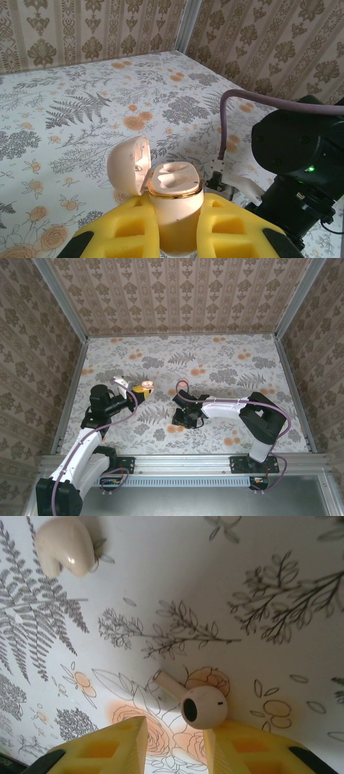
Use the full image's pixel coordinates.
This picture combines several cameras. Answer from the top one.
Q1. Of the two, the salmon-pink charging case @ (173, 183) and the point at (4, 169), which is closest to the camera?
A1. The salmon-pink charging case @ (173, 183) is nearer the lens.

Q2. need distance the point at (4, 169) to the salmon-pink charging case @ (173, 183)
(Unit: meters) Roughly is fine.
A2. Close to 0.32 meters.

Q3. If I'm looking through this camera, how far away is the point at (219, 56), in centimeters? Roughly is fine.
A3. The point at (219, 56) sits about 85 centimeters away.

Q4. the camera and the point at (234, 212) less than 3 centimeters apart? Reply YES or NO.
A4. NO.

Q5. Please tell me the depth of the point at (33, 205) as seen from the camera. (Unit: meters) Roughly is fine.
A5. Estimated at 0.27 meters.

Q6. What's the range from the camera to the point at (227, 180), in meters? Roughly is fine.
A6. The depth is 0.26 meters.

